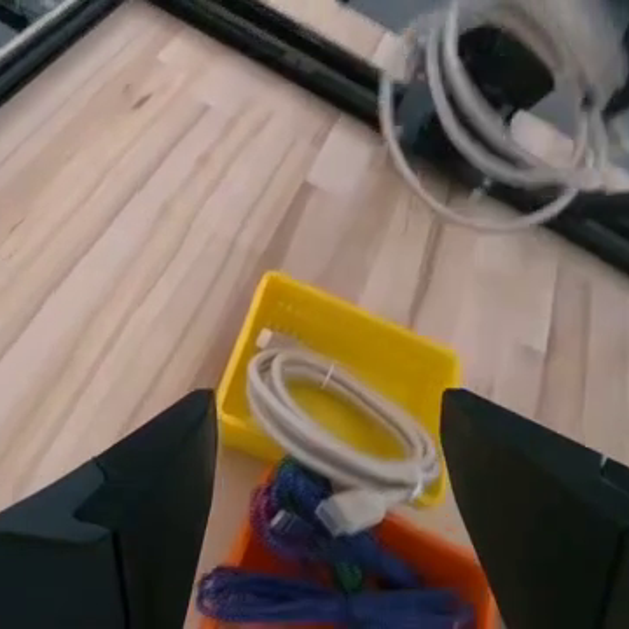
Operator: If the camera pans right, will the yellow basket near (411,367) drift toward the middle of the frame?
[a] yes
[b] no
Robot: a
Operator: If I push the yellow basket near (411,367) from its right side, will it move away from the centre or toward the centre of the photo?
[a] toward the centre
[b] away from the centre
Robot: a
